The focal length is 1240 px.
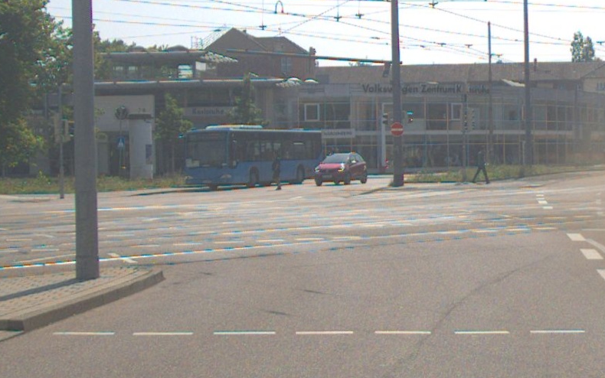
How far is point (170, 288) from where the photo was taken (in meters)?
14.7

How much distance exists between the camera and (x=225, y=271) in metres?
16.7

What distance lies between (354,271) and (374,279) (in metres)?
0.96

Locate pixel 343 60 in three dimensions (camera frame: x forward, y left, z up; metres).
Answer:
(56.14, -1.85, 5.54)

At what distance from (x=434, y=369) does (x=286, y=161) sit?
58601 mm

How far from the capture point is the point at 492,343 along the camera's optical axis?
10.3 metres

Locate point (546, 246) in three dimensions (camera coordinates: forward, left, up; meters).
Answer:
(19.61, -3.90, -0.89)

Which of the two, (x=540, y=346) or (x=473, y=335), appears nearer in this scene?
(x=540, y=346)

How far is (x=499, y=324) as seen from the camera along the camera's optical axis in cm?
1138

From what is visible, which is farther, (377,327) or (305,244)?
(305,244)

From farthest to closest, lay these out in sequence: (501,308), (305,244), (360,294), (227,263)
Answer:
(305,244)
(227,263)
(360,294)
(501,308)

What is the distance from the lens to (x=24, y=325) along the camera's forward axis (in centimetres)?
1113

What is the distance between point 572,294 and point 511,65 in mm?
53849

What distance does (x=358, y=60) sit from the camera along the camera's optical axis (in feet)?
184

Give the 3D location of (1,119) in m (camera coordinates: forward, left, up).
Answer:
(81.06, 18.73, 4.19)

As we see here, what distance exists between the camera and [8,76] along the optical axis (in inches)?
2917

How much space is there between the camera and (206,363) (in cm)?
950

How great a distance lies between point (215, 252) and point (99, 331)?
817cm

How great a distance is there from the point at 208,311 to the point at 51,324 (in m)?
1.58

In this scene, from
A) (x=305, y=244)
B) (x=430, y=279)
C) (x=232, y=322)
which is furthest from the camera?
(x=305, y=244)

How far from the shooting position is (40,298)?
12.8 metres

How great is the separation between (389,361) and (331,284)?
5682mm

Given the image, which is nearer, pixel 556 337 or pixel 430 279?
pixel 556 337
